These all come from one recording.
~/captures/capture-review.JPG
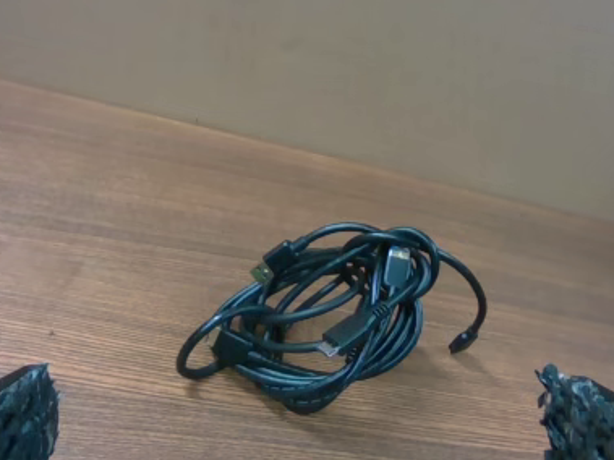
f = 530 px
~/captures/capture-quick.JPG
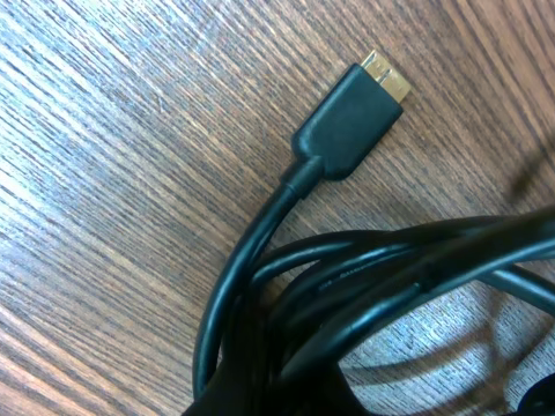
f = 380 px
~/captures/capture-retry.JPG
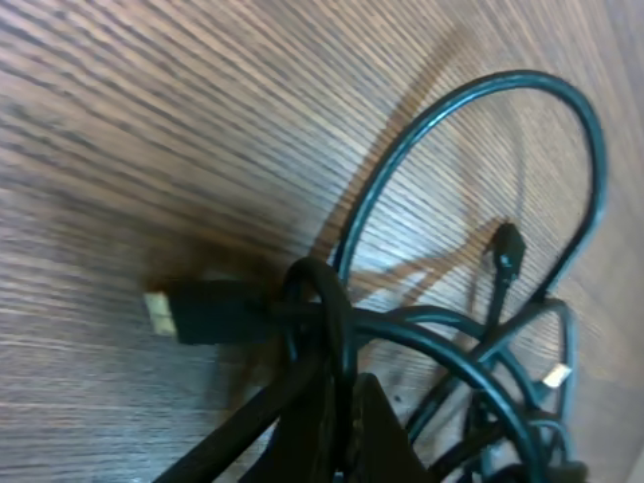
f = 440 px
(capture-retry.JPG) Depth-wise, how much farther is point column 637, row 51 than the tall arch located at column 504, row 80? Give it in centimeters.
Around 6.8 centimeters
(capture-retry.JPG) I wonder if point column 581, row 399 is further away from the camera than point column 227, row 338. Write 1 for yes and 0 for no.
1
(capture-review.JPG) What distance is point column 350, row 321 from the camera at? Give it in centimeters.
Around 29.1 centimeters
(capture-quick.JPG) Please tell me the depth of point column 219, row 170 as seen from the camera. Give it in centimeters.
Around 8.7 centimeters
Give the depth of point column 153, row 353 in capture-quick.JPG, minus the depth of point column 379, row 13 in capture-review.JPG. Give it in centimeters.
-45.2 centimeters
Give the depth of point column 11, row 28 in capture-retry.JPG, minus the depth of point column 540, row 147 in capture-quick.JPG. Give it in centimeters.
-2.2 centimeters
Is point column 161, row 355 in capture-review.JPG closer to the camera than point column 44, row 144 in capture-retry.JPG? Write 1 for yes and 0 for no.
0
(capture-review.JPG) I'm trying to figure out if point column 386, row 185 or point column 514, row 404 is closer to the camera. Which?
Point column 514, row 404
